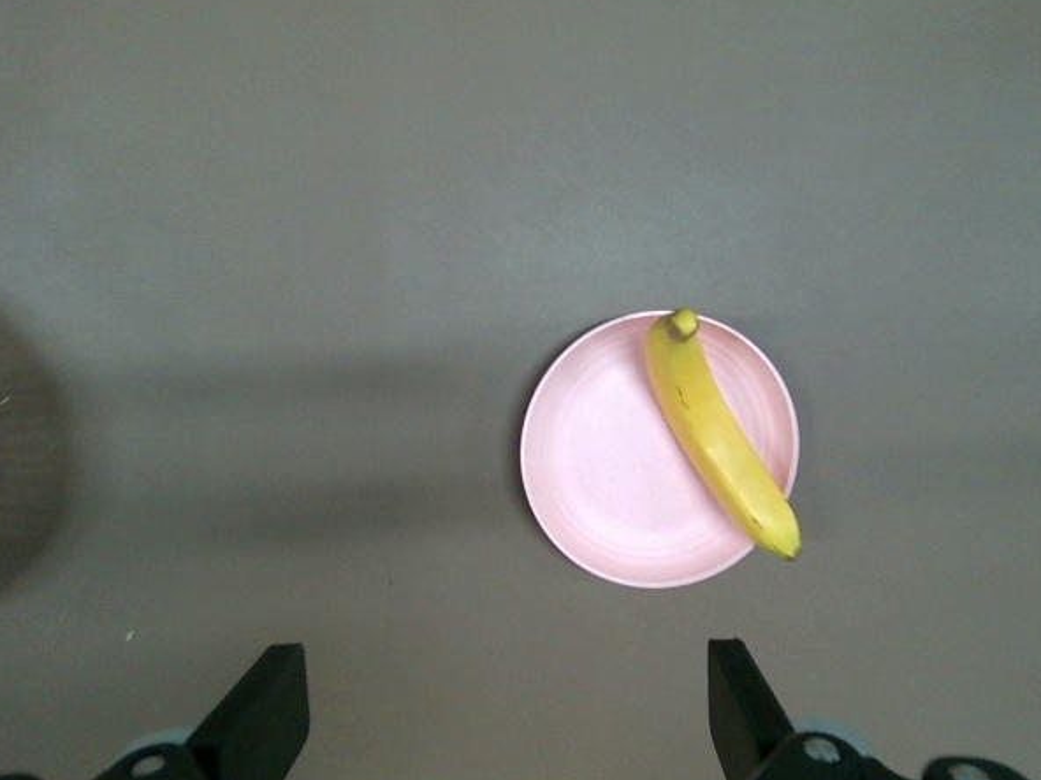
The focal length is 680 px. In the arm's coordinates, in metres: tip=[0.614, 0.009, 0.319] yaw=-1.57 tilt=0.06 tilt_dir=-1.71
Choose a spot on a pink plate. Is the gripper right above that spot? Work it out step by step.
Pink plate: pixel (616, 494)
Where the gripper would land: (506, 432)
Offset right in the picture ≈ 0.079 m
Offset up in the picture ≈ -0.047 m
Picture right, in the arm's axes = (cos(yaw), sin(yaw)) = (cos(-1.57), sin(-1.57)) = (0.001, -1.000)
Picture up, in the arm's axes = (-sin(yaw), cos(yaw)) = (1.000, 0.001)
Move = offset right × picture right + offset up × picture up = 0.079 × (0.001, -1.000) + (-0.047) × (1.000, 0.001) = (-0.047, -0.079) m
Goal = tip + move = (0.614, 0.009) + (-0.047, -0.079) = (0.567, -0.070) m
Distance to move = √((-0.047)² + (-0.079)²) = 0.092 m
Lined up (within 0.02 m)? 0.092 ≥ 0.02, so no
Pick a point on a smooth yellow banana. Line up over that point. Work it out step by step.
Smooth yellow banana: pixel (707, 429)
Where the gripper would land: (506, 432)
Offset right in the picture ≈ 0.132 m
Offset up in the picture ≈ 0.007 m
Picture right, in the arm's axes = (cos(yaw), sin(yaw)) = (cos(-1.57), sin(-1.57)) = (0.001, -1.000)
Picture up, in the arm's axes = (-sin(yaw), cos(yaw)) = (1.000, 0.001)
Move = offset right × picture right + offset up × picture up = 0.132 × (0.001, -1.000) + 0.007 × (1.000, 0.001) = (0.007, -0.132) m
Goal = tip + move = (0.614, 0.009) + (0.007, -0.132) = (0.621, -0.123) m
Distance to move = √(0.007² + (-0.132)²) = 0.132 m
Lined up before moving (within 0.02 m)? 0.132 ≥ 0.02, so no
